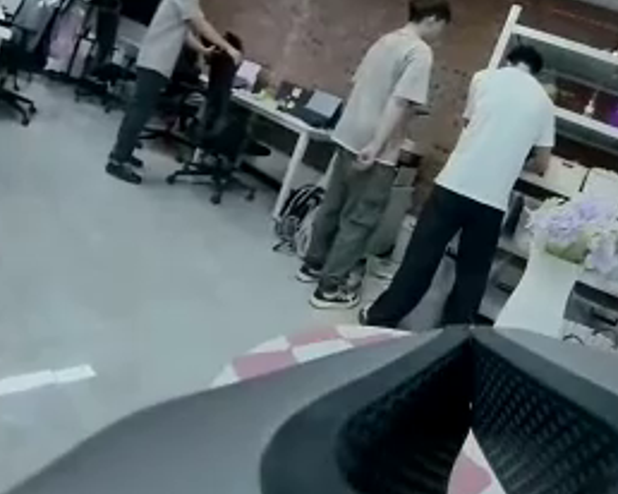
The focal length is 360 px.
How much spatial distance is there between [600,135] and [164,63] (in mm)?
2826

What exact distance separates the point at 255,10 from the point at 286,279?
325.3 centimetres

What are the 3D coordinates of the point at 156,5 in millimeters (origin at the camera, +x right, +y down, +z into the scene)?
(-2065, -2695, 4000)

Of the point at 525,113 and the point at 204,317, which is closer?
the point at 525,113

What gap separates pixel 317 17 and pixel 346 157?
88.61 inches

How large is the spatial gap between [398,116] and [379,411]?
1641mm

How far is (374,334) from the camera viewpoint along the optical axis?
57.1cm

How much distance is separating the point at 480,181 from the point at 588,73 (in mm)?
1269

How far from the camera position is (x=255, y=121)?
143.44 inches

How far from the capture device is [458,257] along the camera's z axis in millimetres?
1624

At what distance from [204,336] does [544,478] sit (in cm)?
148.9

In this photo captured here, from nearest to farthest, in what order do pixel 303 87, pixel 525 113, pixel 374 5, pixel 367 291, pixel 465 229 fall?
pixel 525 113 < pixel 465 229 < pixel 367 291 < pixel 374 5 < pixel 303 87

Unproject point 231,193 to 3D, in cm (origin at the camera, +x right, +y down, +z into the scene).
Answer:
(-62.5, -41.1, 304.1)

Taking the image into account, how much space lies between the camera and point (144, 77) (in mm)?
2374

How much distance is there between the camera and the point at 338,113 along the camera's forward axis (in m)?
2.937

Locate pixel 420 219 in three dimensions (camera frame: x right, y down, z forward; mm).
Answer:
(492, -116, 1602)

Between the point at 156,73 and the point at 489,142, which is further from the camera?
the point at 156,73

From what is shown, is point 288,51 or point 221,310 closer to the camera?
point 221,310

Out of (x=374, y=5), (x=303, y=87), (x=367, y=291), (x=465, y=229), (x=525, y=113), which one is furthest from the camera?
(x=303, y=87)

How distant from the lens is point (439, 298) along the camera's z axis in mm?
1727

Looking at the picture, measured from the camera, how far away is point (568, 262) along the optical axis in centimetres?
34.7

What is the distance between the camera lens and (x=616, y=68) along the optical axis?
1.307 meters

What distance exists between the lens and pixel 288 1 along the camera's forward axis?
344.0cm
